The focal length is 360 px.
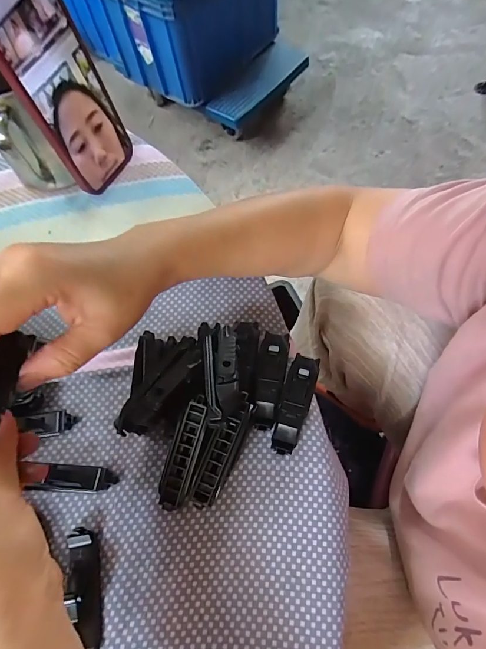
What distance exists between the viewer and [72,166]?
37.8cm

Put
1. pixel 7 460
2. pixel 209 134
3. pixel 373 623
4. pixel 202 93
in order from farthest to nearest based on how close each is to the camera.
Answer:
pixel 209 134 → pixel 202 93 → pixel 373 623 → pixel 7 460

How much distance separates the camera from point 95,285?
208mm

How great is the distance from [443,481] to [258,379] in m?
0.164

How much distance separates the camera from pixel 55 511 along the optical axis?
24.9cm

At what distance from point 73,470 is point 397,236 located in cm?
29.8

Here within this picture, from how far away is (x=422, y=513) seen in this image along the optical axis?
266 mm

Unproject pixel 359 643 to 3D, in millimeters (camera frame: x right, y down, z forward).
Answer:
(87, 240, 231)

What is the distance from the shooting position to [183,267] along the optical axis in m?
0.257

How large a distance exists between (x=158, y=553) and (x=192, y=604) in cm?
3.9

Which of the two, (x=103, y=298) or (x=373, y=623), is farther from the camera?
(x=373, y=623)

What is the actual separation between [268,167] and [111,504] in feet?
5.140

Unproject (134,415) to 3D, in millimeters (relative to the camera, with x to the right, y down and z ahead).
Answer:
(-72, 64, 243)

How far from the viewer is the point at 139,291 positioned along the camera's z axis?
0.226 metres

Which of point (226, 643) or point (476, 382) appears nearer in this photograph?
point (226, 643)

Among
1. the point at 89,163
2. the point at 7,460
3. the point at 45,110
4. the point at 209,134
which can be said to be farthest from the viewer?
the point at 209,134

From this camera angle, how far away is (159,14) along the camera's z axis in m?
1.402

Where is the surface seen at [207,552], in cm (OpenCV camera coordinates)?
(-2.4, 15.5, 22.4)

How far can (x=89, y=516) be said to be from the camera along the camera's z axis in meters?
0.244

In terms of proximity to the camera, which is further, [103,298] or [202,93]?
[202,93]

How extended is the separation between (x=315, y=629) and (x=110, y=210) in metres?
0.398

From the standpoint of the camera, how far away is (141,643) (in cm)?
20.3

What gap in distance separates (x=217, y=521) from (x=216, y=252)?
0.189m
